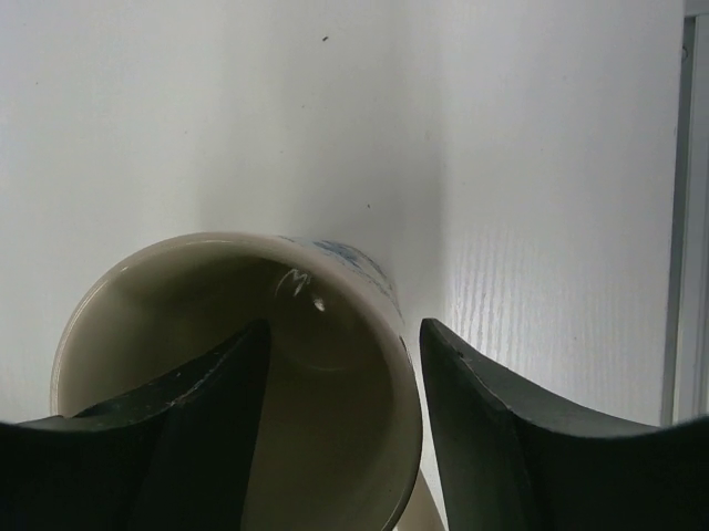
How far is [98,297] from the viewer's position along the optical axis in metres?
0.10

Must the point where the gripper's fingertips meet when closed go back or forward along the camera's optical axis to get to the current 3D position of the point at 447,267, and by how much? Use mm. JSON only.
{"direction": "forward", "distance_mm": 77}

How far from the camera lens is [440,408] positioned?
0.380 ft

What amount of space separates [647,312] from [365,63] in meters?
0.19

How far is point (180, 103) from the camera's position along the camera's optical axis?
0.23 metres

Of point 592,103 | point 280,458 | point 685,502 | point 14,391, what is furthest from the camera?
point 14,391

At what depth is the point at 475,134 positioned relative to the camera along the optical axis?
0.22 metres

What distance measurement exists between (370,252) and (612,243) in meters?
0.12

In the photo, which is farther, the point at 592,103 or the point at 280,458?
the point at 592,103

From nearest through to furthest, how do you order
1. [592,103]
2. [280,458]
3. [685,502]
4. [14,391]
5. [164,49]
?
1. [685,502]
2. [280,458]
3. [592,103]
4. [164,49]
5. [14,391]

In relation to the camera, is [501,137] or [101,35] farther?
[101,35]

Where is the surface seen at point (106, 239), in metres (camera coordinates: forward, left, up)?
(0.249, 0.143, 0.017)

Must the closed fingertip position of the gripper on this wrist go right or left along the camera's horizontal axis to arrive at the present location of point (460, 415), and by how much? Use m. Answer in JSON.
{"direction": "right", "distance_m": 0.027}

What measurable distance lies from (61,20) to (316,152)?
16.1cm

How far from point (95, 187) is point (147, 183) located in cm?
3.3

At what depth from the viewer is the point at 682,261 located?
0.745 feet

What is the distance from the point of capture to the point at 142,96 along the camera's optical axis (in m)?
0.24

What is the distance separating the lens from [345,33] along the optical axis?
21.9cm

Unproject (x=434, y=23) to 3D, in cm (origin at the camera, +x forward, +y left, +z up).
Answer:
(21.3, -4.0, 12.1)

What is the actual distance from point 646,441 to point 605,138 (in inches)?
8.22

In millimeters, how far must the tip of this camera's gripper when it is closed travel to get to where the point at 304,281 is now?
71

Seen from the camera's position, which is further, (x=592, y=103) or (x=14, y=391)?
(x=14, y=391)

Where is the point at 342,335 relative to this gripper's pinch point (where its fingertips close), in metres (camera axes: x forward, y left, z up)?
(0.063, 0.002, -0.012)

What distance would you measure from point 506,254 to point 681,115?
11.1 cm

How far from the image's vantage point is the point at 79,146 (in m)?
0.24

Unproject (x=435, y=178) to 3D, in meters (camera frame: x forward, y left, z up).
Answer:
(0.221, -0.042, 0.046)

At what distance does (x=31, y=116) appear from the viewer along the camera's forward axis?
24.6 cm
